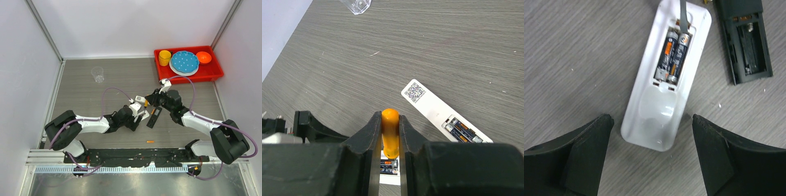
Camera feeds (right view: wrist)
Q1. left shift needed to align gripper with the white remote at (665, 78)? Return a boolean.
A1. false

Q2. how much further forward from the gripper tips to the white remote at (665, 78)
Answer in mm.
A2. 19 millimetres

